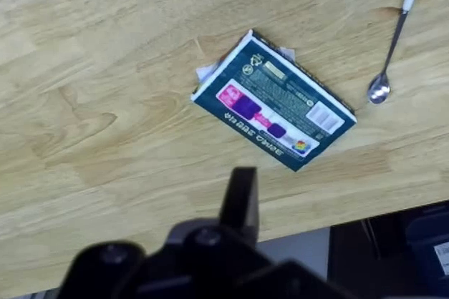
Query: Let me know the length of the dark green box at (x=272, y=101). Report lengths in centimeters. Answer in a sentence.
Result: From one end to the other, the dark green box at (x=272, y=101) is roughly 15.9 centimeters.
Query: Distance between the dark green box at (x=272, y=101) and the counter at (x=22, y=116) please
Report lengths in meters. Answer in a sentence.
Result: The actual distance between the dark green box at (x=272, y=101) and the counter at (x=22, y=116) is close to 0.336 meters.
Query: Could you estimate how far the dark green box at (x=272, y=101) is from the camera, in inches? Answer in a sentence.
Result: The distance from the camera to the dark green box at (x=272, y=101) is 23.2 inches.
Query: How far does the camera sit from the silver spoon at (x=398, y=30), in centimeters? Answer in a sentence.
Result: The z-distance from the camera to the silver spoon at (x=398, y=30) is 55.3 centimeters.
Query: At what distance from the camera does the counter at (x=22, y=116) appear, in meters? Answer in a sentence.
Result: The distance from the camera to the counter at (x=22, y=116) is 0.672 meters.
